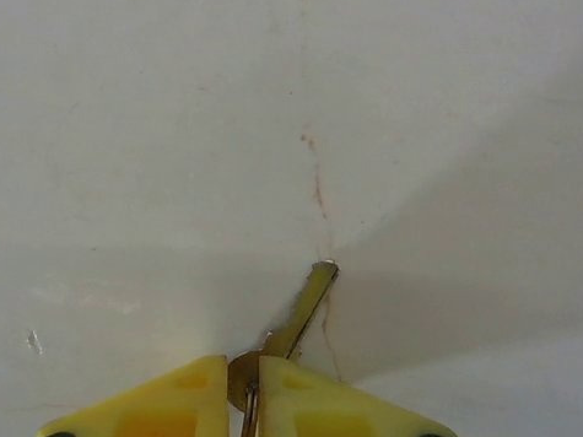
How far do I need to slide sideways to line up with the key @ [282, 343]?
0.7 cm to the right
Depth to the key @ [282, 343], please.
approximately 9.1 cm
